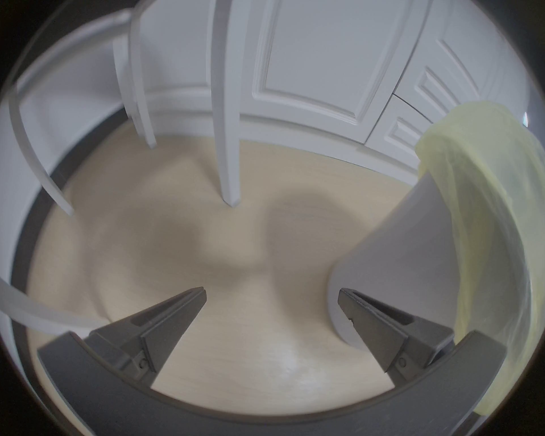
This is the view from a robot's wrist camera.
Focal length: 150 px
In this image, the depth of the surface at <196, 253> is roughly 22 cm.
In this image, the depth of the surface at <321, 90> is roughly 29 cm.
In this image, the depth of the surface at <204, 233> is roughly 24 cm.
